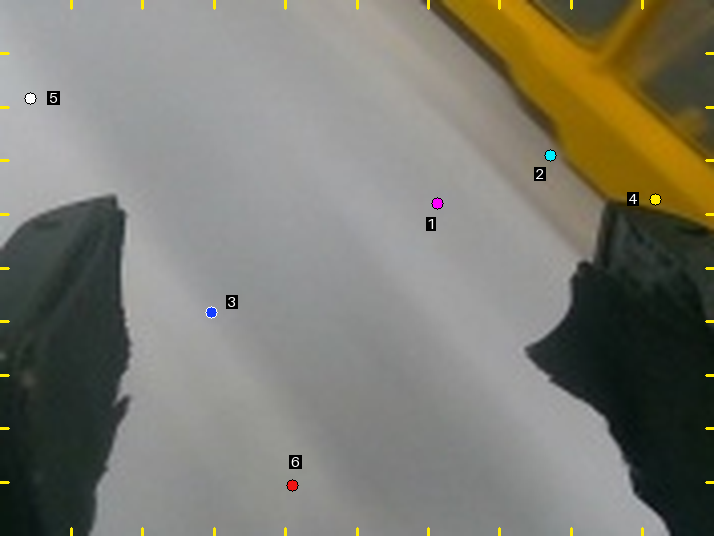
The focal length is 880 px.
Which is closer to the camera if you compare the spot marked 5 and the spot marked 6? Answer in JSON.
{"value": "spot marked 6"}

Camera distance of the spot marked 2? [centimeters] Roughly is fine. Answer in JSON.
{"value_cm": 28}

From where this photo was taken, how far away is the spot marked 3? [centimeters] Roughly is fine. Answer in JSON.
{"value_cm": 22}

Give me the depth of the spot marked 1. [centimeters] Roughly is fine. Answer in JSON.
{"value_cm": 26}

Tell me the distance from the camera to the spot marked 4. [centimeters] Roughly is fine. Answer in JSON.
{"value_cm": 26}

